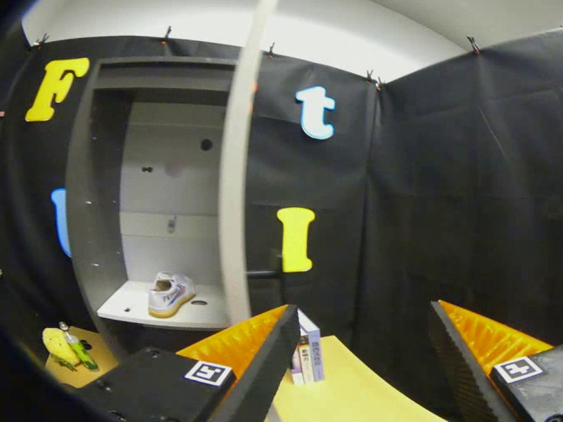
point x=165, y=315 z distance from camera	525mm.
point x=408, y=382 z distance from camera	905mm.
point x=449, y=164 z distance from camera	763mm.
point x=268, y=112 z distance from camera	983mm.
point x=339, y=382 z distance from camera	657mm.
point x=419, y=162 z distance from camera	889mm.
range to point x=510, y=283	546mm.
